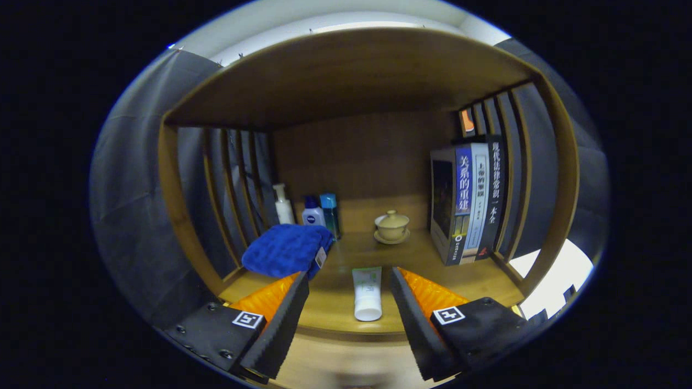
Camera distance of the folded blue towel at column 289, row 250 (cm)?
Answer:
Around 37.8 cm.
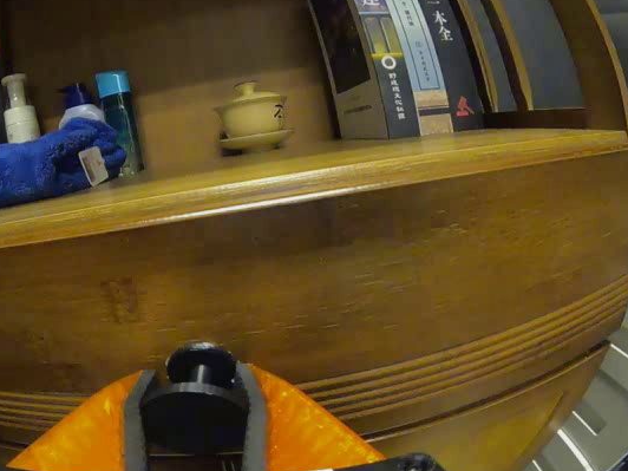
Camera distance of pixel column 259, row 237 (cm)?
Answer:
Around 12.6 cm.
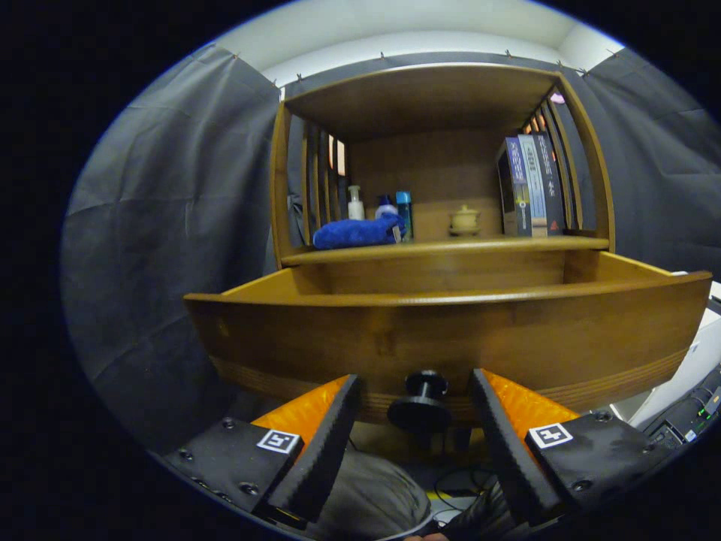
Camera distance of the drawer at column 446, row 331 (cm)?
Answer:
Around 14.1 cm.
